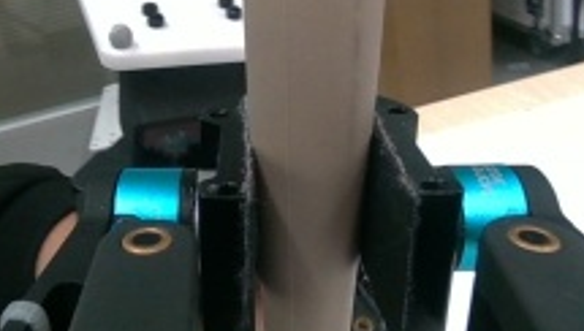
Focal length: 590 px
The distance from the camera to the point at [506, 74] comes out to 2.148 m.
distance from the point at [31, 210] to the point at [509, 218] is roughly 0.260 m
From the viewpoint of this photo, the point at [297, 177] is 0.088 m away.
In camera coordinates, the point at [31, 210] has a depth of 0.284 m.
